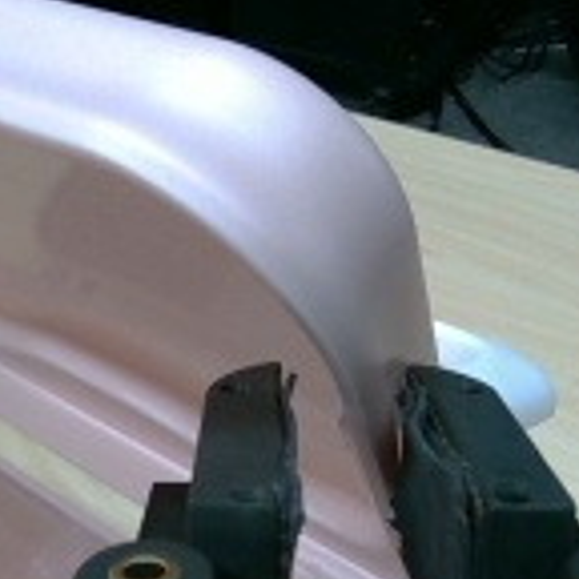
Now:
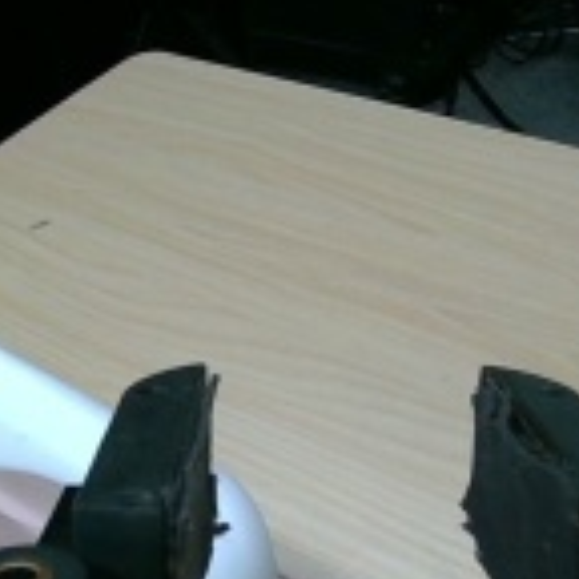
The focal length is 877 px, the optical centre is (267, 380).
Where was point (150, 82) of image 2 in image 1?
hidden
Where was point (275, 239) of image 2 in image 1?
hidden
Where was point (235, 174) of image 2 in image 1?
hidden
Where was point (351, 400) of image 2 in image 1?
hidden
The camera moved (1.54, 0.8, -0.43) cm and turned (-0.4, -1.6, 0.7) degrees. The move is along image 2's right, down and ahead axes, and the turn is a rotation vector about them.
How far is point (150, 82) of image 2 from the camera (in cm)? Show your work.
Match in image 1: hidden, so can't triangulate
Depth ≈ 68.8 cm
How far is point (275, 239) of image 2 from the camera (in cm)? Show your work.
Match in image 1: hidden, so can't triangulate
Depth ≈ 52.7 cm
